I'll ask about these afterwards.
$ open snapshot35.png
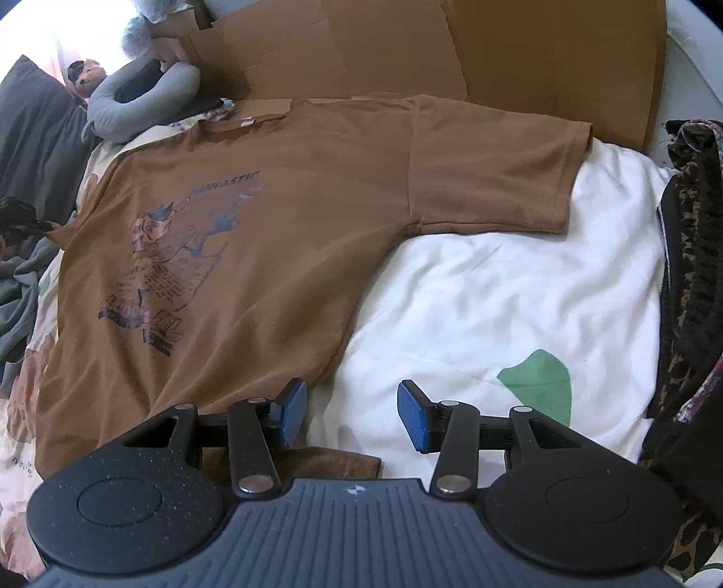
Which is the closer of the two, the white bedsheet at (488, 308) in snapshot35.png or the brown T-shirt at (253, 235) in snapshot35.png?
the white bedsheet
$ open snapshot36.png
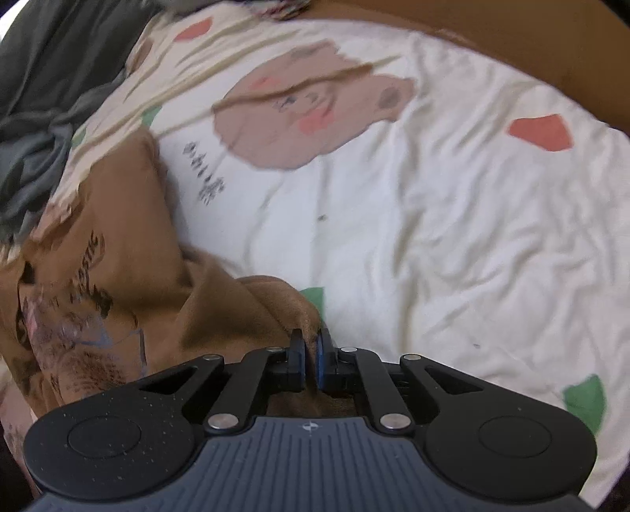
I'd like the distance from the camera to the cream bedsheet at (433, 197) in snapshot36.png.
7.9 inches
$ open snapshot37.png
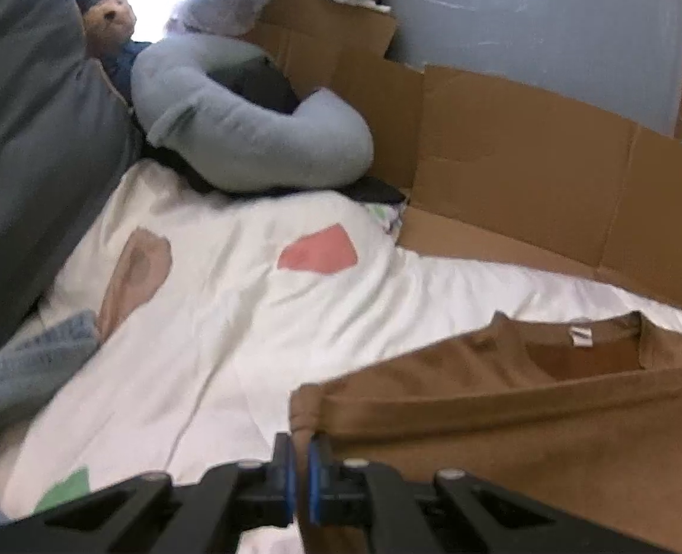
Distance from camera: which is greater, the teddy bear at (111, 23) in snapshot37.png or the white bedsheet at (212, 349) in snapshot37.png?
the teddy bear
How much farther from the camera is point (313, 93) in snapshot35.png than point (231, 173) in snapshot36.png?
10.7 inches
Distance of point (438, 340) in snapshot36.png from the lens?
6.6 inches
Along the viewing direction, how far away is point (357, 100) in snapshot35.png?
16.3 inches
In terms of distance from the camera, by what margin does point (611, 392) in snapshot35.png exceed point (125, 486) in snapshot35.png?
4.6 inches
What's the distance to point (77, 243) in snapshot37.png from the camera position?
14.0 inches
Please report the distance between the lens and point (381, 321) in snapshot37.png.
14.4 inches
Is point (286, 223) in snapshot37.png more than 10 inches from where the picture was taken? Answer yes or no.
yes
